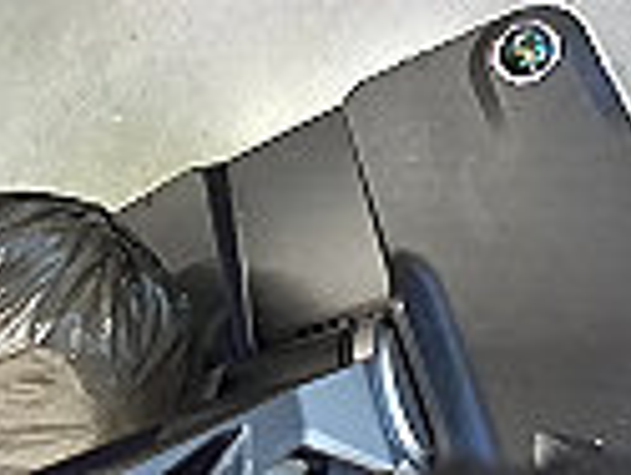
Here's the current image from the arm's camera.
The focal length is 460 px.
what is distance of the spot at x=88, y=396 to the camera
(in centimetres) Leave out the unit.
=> 30.1
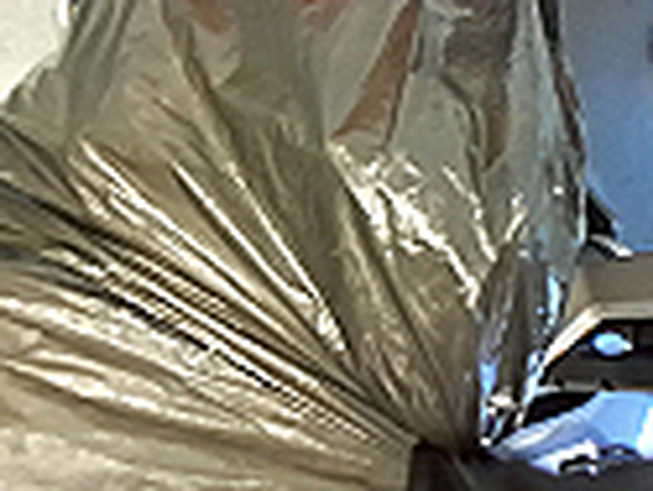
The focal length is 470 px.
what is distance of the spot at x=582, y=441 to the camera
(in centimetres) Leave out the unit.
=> 48.0
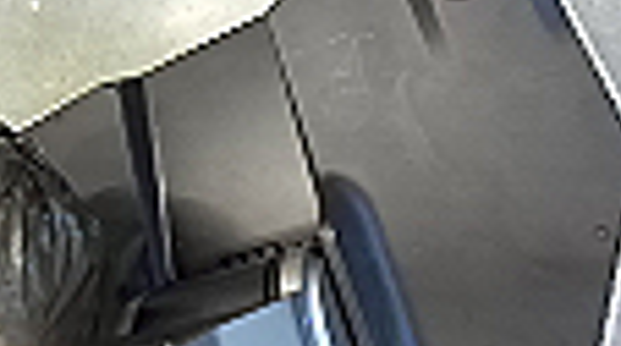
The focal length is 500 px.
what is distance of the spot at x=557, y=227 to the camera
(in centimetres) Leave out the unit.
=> 37.1
